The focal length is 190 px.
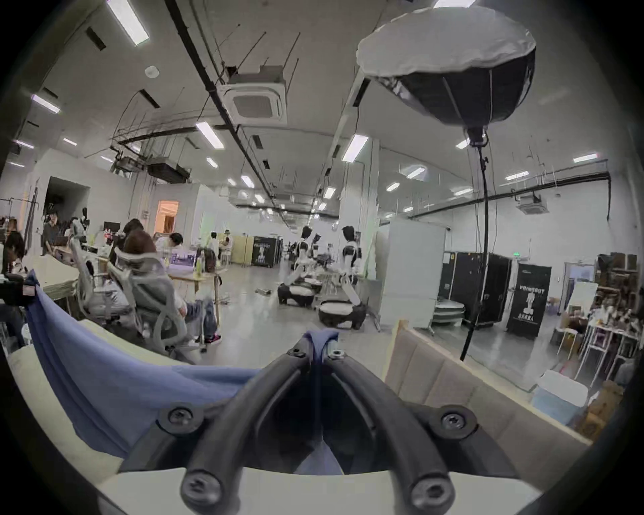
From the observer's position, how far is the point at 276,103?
2201 millimetres

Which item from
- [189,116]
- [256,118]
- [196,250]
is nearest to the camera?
[196,250]

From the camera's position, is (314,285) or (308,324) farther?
(314,285)

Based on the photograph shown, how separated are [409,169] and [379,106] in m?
2.909

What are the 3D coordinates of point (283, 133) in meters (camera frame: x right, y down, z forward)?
(-1.209, -3.840, 5.060)

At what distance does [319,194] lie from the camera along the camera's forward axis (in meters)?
7.294

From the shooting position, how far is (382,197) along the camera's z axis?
6.432 metres

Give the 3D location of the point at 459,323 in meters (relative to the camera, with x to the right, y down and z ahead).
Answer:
(2.591, 1.246, 2.882)

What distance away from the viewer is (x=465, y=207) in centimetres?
549.7

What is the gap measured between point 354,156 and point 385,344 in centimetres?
389.4

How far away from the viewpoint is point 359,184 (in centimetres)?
546.7

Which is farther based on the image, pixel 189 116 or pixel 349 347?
pixel 189 116

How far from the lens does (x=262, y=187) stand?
706.7 cm

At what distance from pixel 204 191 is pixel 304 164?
378.6 centimetres

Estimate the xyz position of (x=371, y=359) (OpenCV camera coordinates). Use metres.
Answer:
(0.541, 1.116, 1.851)

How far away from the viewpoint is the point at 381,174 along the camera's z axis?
5999 millimetres

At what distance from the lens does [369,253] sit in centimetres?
339.9

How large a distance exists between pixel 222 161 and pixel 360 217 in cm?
536.4

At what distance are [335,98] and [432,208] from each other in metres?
5.635

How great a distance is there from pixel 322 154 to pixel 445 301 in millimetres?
5670

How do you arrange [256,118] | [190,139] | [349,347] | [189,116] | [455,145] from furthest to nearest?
[190,139]
[455,145]
[189,116]
[256,118]
[349,347]

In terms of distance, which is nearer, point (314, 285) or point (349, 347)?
point (349, 347)

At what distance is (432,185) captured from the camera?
20.550 ft
